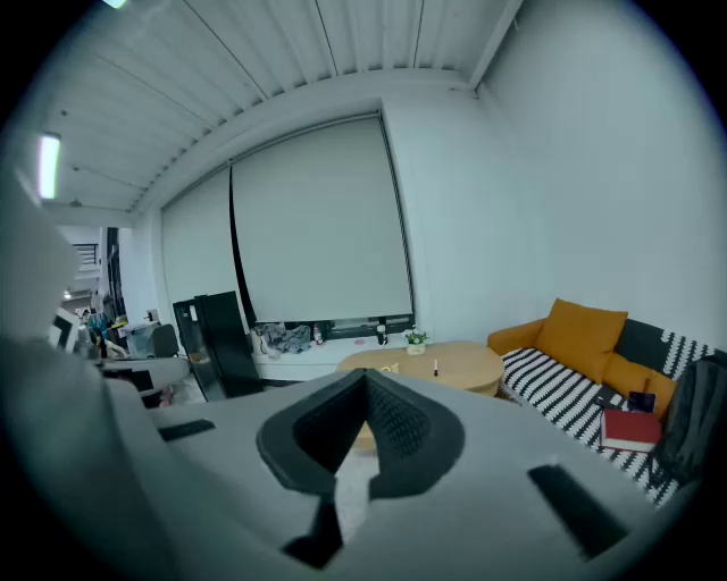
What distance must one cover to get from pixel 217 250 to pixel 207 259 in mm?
220

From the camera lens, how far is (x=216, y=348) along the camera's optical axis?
0.97 meters

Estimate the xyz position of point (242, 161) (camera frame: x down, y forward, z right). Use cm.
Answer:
(-141.7, 144.6, -141.0)

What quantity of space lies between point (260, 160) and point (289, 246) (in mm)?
1061

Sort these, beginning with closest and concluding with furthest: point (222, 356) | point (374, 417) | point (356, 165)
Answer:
point (374, 417) → point (222, 356) → point (356, 165)

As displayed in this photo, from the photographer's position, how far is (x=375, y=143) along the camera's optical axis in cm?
130.0

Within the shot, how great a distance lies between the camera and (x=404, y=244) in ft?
4.51

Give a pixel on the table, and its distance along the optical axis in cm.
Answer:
[461,361], 88.3 cm

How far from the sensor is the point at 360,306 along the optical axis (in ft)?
4.89

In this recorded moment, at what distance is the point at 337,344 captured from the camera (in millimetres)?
1555

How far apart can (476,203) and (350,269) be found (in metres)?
1.16

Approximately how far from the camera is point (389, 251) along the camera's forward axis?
1398 mm

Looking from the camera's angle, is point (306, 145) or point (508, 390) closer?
point (508, 390)

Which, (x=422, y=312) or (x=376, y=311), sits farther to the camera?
(x=376, y=311)

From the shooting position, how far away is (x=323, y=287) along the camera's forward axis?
152.1 cm

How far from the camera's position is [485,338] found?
1231 millimetres

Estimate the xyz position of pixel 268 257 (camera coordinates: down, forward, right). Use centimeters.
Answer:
(-28.6, 156.3, -97.2)

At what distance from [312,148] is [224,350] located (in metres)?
1.95
